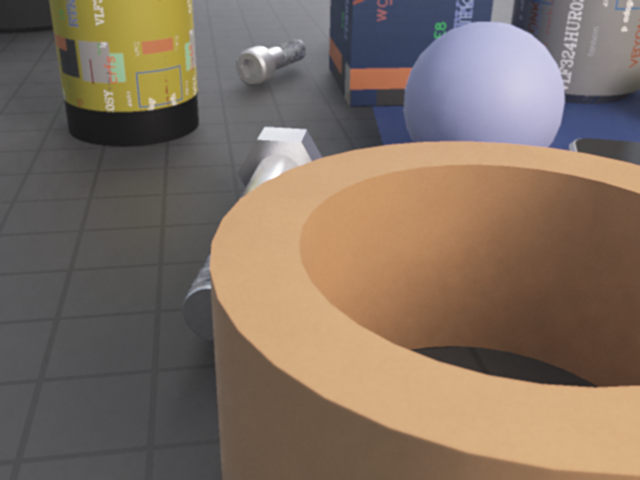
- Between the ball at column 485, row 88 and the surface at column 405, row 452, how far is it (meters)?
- ~0.176m
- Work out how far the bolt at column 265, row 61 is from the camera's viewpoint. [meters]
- ~0.378m
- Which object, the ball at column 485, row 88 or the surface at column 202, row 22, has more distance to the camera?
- The surface at column 202, row 22
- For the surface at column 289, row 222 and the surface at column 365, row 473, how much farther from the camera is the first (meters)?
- ~0.042m
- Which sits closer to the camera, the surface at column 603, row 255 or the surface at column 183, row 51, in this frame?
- The surface at column 603, row 255
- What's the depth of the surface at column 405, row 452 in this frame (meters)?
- ~0.085m
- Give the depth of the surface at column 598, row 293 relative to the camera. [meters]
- ~0.161m
